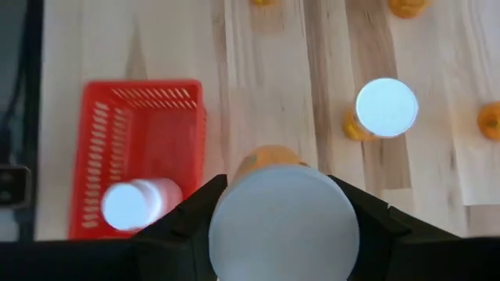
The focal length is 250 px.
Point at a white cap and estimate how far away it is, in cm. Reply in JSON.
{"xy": [386, 100], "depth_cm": 19.1}
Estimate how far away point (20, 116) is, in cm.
29.1
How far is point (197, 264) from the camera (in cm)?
6.5
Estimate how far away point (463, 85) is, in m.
0.25
